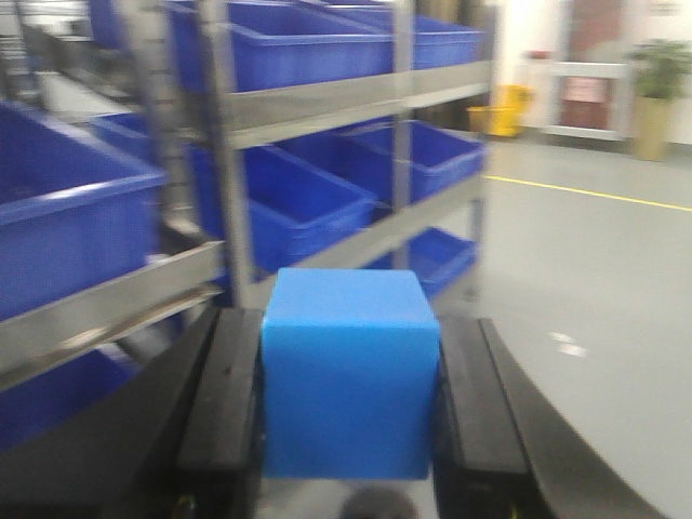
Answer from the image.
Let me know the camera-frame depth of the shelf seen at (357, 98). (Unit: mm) 1331
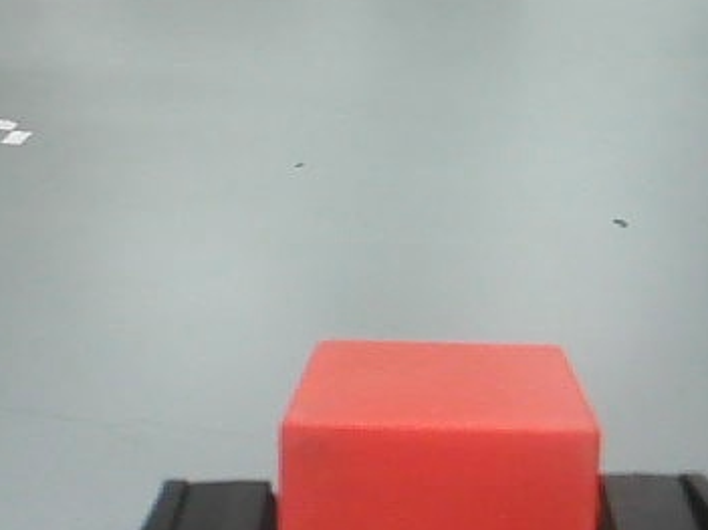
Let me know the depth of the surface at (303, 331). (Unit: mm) 1734
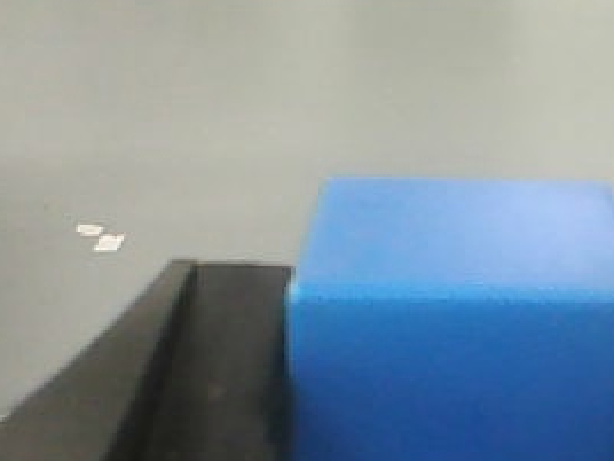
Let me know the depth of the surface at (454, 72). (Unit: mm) 3050
